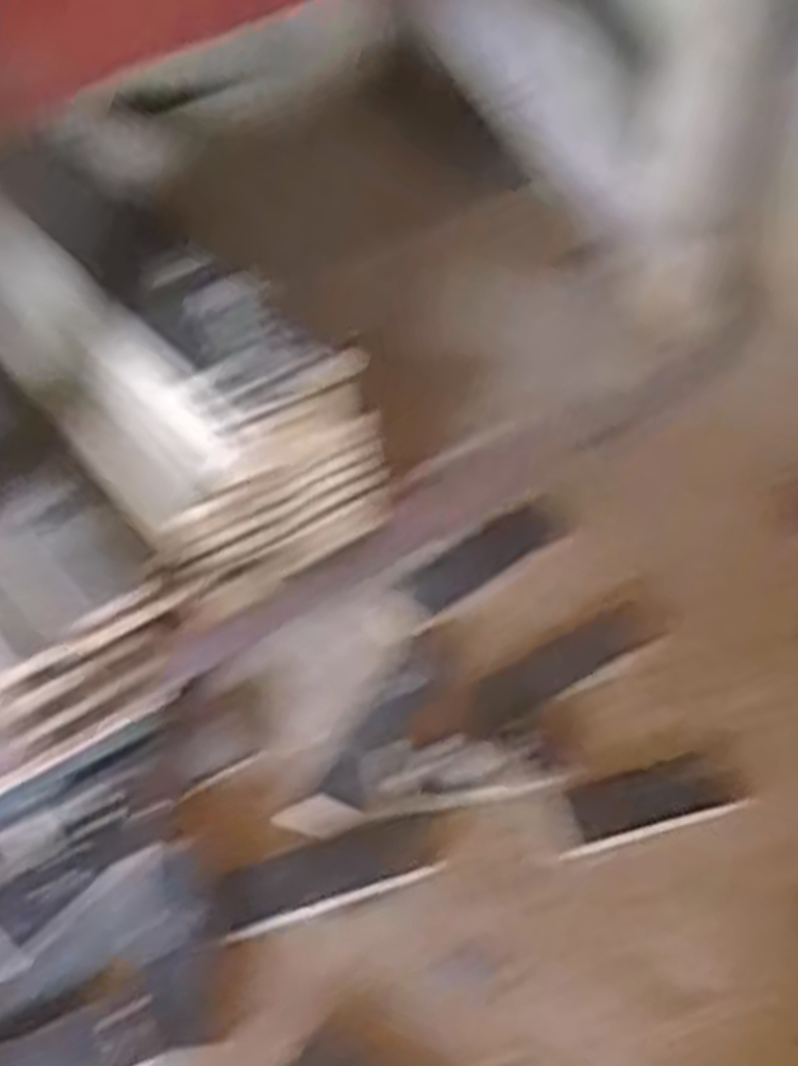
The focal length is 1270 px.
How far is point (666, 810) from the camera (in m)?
0.938
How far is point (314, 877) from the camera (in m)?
0.908
